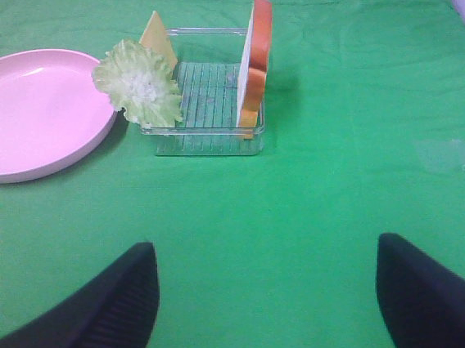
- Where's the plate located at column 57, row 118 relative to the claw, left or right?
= left
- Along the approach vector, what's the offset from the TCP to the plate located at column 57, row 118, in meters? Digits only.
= 0.369
